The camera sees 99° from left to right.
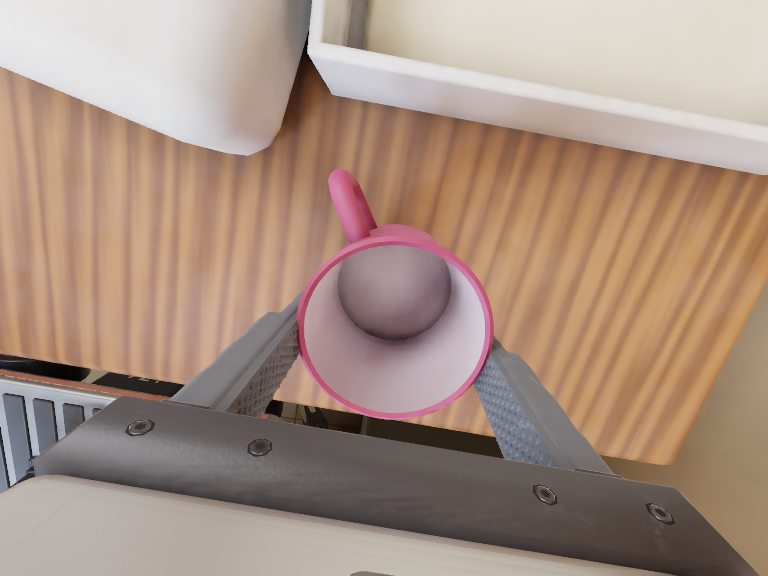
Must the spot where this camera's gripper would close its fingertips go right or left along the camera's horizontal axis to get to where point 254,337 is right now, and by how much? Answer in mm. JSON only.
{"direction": "left", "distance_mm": 56}

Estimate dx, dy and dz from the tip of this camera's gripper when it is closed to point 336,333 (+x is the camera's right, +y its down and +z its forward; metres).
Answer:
(-0.035, 0.008, 0.003)

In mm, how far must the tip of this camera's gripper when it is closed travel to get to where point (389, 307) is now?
36

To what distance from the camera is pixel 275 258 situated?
285 millimetres

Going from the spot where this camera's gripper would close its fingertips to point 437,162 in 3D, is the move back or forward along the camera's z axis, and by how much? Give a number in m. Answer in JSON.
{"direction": "forward", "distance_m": 0.054}

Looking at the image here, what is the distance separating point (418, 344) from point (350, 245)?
0.112m

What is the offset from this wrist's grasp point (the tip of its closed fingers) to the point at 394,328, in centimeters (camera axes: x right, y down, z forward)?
(0.3, 0.9, 3.9)

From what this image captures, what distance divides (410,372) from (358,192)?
113 millimetres

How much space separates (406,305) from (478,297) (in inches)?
3.73

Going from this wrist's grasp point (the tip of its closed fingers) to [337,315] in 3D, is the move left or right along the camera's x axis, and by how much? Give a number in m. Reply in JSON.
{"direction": "left", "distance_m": 0.036}

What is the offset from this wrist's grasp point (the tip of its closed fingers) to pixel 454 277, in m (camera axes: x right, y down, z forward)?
(0.042, -0.028, 0.009)

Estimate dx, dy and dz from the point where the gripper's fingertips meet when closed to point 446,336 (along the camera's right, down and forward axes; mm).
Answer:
(36, 10, 7)

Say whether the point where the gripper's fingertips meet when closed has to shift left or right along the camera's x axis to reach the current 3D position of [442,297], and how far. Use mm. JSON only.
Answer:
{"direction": "right", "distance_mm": 38}

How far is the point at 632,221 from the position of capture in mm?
268

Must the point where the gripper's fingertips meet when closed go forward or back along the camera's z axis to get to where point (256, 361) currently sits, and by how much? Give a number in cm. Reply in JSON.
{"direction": "back", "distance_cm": 9.1}

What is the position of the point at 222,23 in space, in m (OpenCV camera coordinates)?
(-0.075, -0.122, 0.152)

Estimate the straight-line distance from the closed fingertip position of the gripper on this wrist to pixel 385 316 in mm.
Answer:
37

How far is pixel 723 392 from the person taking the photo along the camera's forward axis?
53.3 cm

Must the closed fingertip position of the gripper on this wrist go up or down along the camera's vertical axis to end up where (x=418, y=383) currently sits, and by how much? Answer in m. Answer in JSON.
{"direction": "down", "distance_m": 0.034}

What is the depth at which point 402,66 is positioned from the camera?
0.178m
